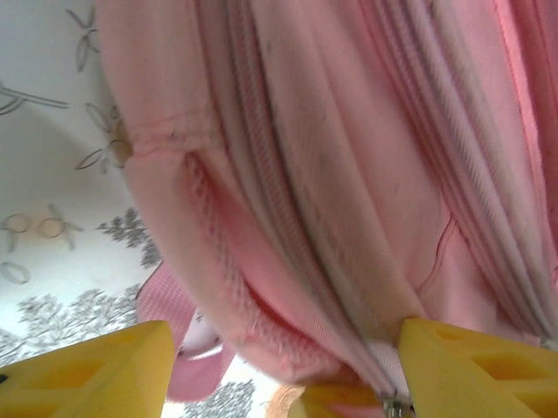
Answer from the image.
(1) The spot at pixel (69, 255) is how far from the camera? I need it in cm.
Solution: 11.8 cm
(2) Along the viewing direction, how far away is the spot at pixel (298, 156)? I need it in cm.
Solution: 8.0 cm
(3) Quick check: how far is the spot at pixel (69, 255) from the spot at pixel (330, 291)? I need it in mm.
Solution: 92 mm
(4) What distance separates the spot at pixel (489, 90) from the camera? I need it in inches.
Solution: 3.4 in
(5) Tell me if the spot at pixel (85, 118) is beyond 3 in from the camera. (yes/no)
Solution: yes
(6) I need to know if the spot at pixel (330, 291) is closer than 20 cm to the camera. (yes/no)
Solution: yes
